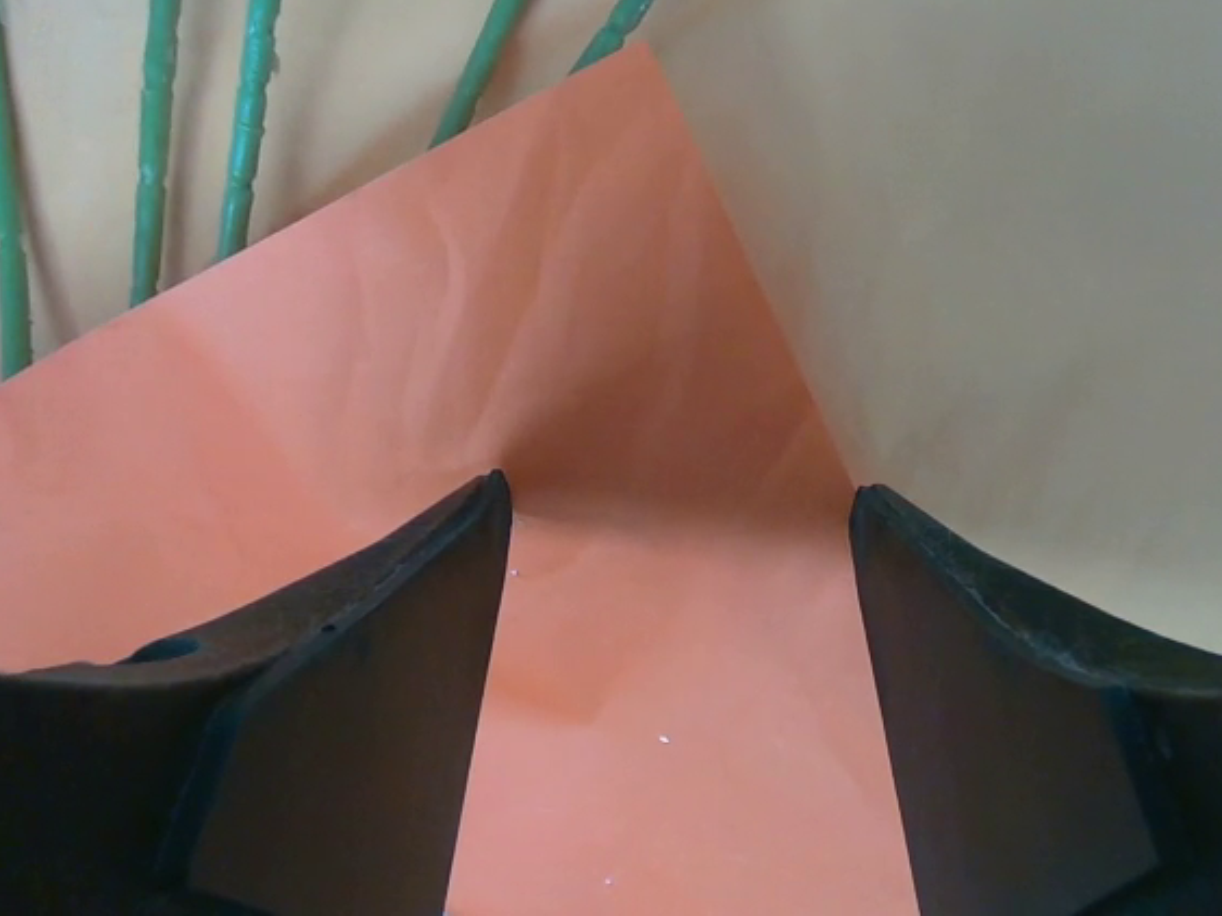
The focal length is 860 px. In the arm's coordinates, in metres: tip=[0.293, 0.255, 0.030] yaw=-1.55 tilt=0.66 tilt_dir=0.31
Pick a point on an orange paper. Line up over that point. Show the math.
Orange paper: at (537, 307)
Spot straight below the gripper: (694, 476)
Gap right in the picture: about -0.029 m
Gap up in the picture: about 0.033 m
Picture right, in the arm's axes = (cos(yaw), sin(yaw)) = (cos(-1.55), sin(-1.55)) = (0.021, -1.000)
Picture up, in the arm's axes = (-sin(yaw), cos(yaw)) = (1.000, 0.021)
Move = gap right * picture right + gap up * picture up = -0.029 * (0.021, -1.000) + 0.033 * (1.000, 0.021) = (0.032, 0.030) m
Goal = tip + move = (0.293, 0.255) + (0.032, 0.030) = (0.325, 0.285) m
Distance to move = sqrt(0.032^2 + 0.030^2) = 0.044 m
Lined up before moving (within 0.02 m)? 0.044 >= 0.02, so no
